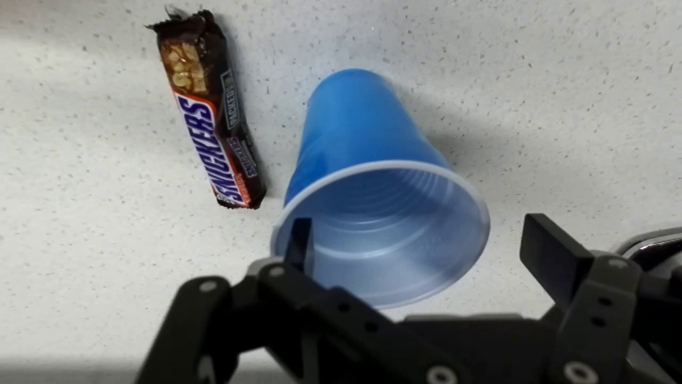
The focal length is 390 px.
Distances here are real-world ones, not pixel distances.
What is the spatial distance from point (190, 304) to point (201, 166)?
0.186 metres

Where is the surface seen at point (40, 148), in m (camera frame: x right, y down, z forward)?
(-0.194, -0.025, 0.248)

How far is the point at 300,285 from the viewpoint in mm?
103

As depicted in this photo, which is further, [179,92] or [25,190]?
[25,190]

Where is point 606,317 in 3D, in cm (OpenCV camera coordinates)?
(5.7, 2.8, 8.4)

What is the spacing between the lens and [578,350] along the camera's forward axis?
75 mm

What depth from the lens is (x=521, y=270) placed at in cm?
38.6

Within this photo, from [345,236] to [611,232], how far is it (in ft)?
0.957

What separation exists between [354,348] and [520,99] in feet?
0.768

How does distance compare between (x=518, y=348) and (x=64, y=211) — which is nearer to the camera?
(x=518, y=348)

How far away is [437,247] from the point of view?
19.3 cm

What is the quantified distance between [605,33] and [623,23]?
0.011 metres

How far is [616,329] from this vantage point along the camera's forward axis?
0.080 m

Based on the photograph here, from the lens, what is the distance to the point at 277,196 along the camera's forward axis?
29.3 centimetres

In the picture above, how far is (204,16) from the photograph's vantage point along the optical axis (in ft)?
0.644

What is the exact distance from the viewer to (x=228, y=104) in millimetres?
225

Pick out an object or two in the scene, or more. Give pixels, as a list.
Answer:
- blue cup (356, 122)

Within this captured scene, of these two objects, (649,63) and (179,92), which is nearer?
(179,92)
